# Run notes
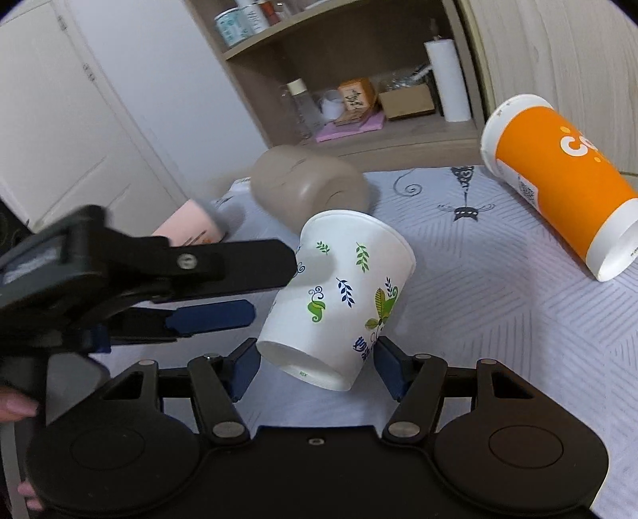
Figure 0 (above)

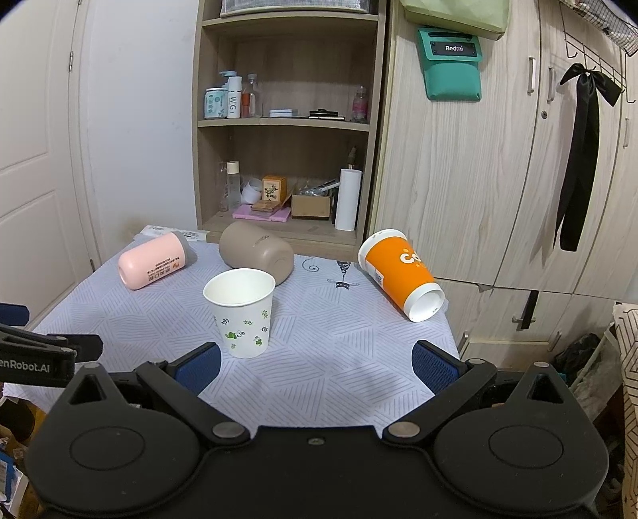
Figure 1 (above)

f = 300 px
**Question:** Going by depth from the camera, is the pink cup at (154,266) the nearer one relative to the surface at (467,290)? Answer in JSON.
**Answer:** {"result": true}

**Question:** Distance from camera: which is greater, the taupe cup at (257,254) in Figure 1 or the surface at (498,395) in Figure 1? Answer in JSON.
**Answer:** {"result": "taupe cup at (257,254) in Figure 1"}

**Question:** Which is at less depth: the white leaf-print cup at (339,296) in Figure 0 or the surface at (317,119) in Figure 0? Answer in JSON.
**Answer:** {"result": "white leaf-print cup at (339,296) in Figure 0"}

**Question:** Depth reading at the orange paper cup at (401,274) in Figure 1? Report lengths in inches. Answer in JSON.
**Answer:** {"result_in": 15.4}

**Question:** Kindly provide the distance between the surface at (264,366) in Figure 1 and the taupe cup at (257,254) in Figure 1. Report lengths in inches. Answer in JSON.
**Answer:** {"result_in": 6.2}

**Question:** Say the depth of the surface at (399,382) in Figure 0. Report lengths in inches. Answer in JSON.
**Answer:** {"result_in": 3.8}

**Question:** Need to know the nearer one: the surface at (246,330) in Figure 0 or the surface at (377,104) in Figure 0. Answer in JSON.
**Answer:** {"result": "surface at (246,330) in Figure 0"}

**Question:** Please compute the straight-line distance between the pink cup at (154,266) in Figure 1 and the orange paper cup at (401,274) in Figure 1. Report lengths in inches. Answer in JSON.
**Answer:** {"result_in": 13.9}

